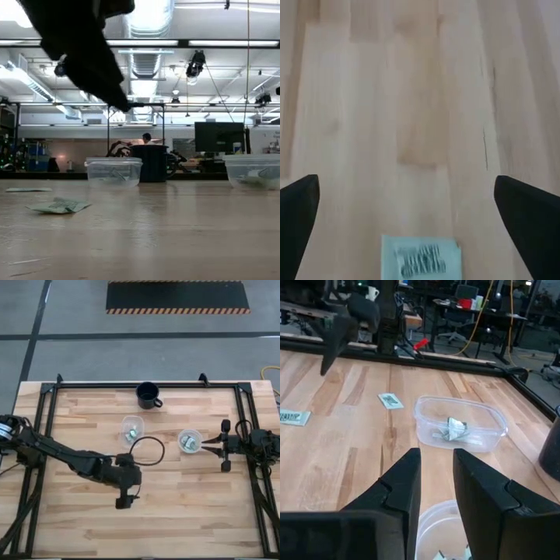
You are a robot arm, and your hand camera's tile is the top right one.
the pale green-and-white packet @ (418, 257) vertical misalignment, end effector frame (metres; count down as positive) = +0.09
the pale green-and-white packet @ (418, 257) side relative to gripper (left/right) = right
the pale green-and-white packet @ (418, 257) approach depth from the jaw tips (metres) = 0.06
